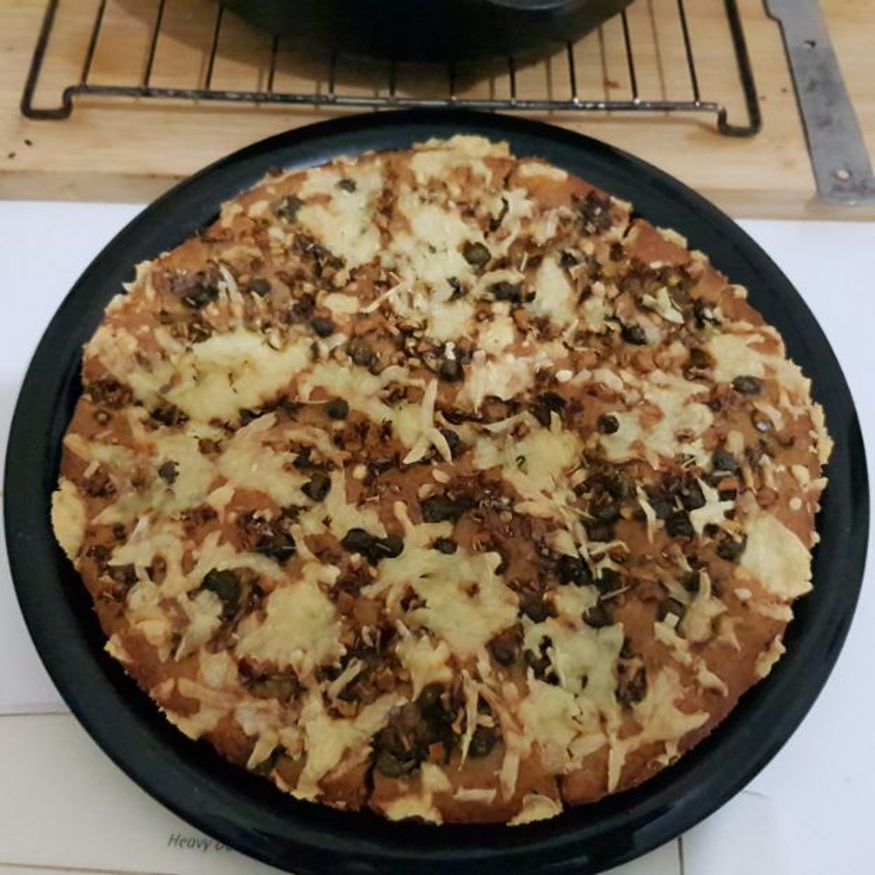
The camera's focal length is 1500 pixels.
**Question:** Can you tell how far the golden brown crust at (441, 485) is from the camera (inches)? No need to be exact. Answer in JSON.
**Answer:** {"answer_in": 23}

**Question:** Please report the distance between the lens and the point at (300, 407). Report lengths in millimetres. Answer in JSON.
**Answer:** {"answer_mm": 588}

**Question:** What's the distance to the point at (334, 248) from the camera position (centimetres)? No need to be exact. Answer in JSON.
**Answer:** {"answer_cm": 63}

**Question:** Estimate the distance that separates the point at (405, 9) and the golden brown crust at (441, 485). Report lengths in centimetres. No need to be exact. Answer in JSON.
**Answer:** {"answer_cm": 21}

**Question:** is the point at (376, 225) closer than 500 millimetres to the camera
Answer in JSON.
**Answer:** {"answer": false}

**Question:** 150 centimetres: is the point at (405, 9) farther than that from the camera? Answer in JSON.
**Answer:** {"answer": false}

